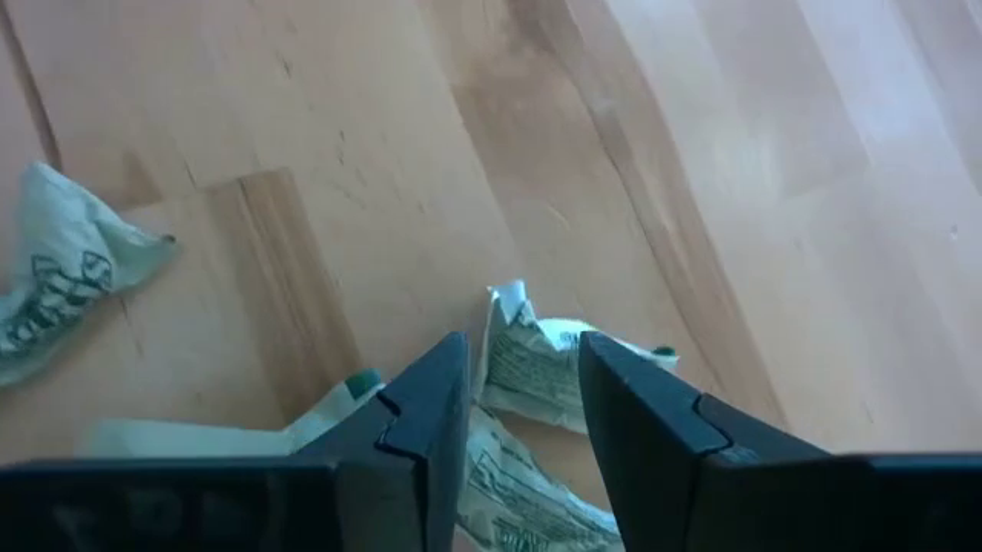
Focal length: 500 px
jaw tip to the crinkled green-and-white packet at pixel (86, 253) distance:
0.09 meters
